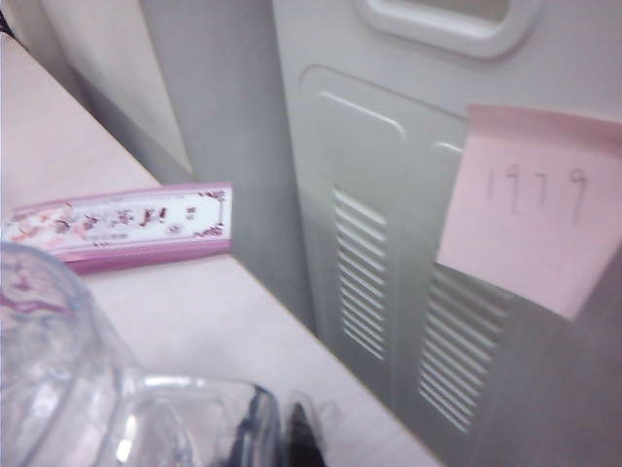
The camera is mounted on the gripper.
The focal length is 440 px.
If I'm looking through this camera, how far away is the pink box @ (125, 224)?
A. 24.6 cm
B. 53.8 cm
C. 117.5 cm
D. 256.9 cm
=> A
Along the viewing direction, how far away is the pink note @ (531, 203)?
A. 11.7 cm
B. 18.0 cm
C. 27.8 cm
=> B
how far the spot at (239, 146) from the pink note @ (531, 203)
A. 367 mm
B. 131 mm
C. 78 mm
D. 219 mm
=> D
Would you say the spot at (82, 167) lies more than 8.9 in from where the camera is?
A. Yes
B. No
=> A
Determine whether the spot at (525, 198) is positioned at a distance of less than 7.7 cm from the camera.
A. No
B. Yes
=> A
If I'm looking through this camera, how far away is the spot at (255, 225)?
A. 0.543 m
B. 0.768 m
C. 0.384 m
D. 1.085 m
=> C
